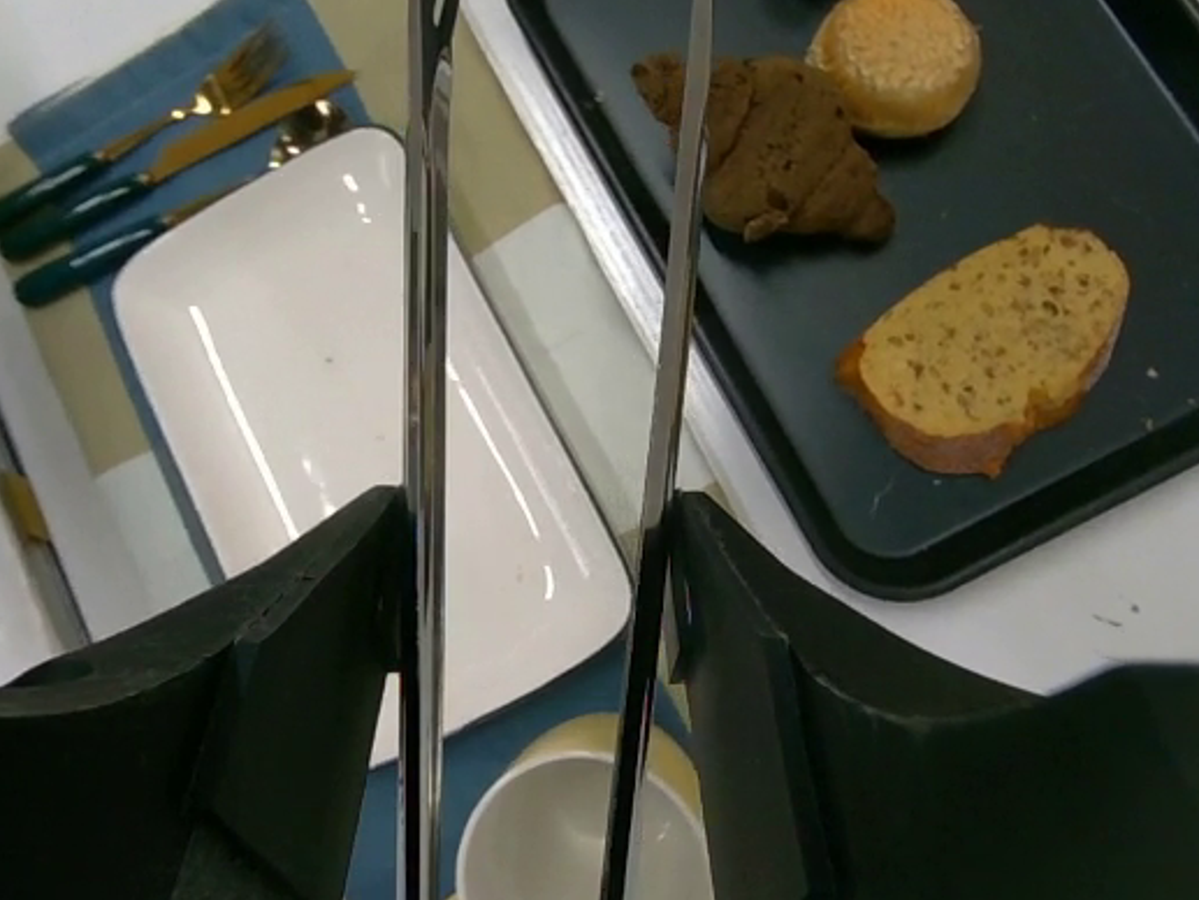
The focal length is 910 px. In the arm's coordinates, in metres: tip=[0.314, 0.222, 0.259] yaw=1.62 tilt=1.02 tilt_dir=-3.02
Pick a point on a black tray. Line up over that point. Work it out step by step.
Black tray: pixel (1116, 121)
Spot straight below the gripper: (632, 519)
Error right in the image ≈ 0.204 m
Error up in the image ≈ 0.165 m
Image right, in the arm's axes = (cos(yaw), sin(yaw)) = (cos(1.62), sin(1.62)) = (-0.049, 0.999)
Image up, in the arm's axes = (-sin(yaw), cos(yaw)) = (-0.999, -0.049)
Move = error right × image right + error up × image up = 0.204 × (-0.049, 0.999) + 0.165 × (-0.999, -0.049) = (-0.175, 0.196) m
Goal = tip + move = (0.314, 0.222) + (-0.175, 0.196) = (0.139, 0.418) m
Length of the move = √((-0.175)² + 0.196²) = 0.263 m
Lined up before moving (within 0.02 m)? 0.263 ≥ 0.02, so no
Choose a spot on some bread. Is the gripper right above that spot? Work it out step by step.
Bread: pixel (998, 346)
Spot straight below the gripper: (632, 519)
Error right in the image ≈ 0.144 m
Error up in the image ≈ 0.067 m
Image right, in the arm's axes = (cos(yaw), sin(yaw)) = (cos(1.62), sin(1.62)) = (-0.049, 0.999)
Image up, in the arm's axes = (-sin(yaw), cos(yaw)) = (-0.999, -0.049)
Move = error right × image right + error up × image up = 0.144 × (-0.049, 0.999) + 0.067 × (-0.999, -0.049) = (-0.074, 0.141) m
Goal = tip + move = (0.314, 0.222) + (-0.074, 0.141) = (0.240, 0.363) m
Length of the move = √((-0.074)² + 0.141²) = 0.159 m
Lined up (within 0.02 m)? 0.159 ≥ 0.02, so no
